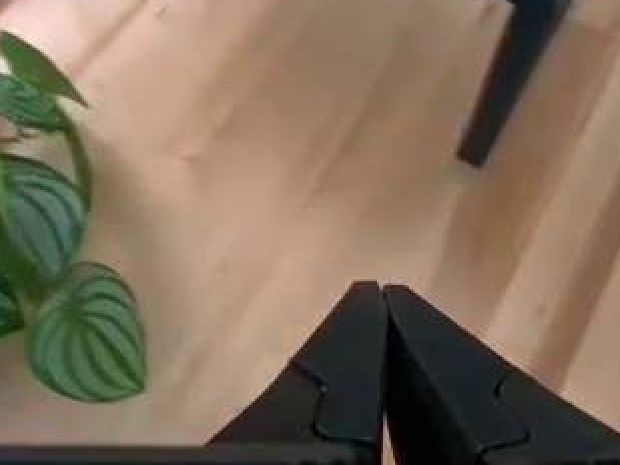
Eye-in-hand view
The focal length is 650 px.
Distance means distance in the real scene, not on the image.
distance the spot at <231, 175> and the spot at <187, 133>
37 mm
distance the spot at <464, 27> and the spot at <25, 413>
324 mm
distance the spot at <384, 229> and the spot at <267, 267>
64 mm
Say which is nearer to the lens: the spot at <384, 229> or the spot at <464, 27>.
The spot at <384, 229>
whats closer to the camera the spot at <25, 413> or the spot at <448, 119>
The spot at <25, 413>
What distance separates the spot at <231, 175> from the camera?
354 mm
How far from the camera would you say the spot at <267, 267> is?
335 mm
